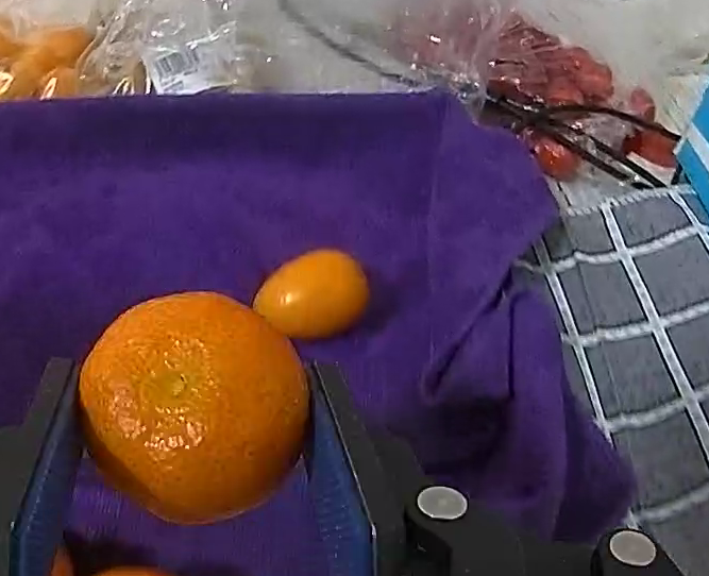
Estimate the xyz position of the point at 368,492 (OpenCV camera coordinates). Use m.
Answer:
(0.003, 0.027, 0.084)

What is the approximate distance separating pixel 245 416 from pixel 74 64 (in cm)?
31.2

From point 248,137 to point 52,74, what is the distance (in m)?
0.130

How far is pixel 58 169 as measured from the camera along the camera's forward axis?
300 millimetres

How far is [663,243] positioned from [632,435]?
0.097 m

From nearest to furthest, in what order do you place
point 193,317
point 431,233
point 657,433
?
point 193,317
point 657,433
point 431,233

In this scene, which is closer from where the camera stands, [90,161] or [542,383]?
[542,383]

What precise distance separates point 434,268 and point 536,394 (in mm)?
79

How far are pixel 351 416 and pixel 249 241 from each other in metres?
0.188

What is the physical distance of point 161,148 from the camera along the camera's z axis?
30.4 cm

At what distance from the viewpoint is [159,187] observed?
0.980 feet

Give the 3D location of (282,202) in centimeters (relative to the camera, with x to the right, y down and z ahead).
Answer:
(-3.3, -3.9, 29.7)

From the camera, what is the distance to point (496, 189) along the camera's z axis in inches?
10.54

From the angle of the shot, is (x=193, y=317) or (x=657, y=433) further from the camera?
(x=657, y=433)

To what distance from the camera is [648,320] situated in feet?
0.864

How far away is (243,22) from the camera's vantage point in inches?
11.71

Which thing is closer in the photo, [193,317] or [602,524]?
[193,317]

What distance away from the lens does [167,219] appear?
28.6 cm

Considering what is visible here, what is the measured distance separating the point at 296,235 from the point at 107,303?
8.6cm

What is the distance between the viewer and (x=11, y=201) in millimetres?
288

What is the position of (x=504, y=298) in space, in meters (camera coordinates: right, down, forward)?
(0.053, 0.004, 0.227)

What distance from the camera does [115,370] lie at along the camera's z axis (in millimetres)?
102

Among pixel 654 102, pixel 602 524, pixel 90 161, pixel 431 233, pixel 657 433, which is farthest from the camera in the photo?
pixel 654 102
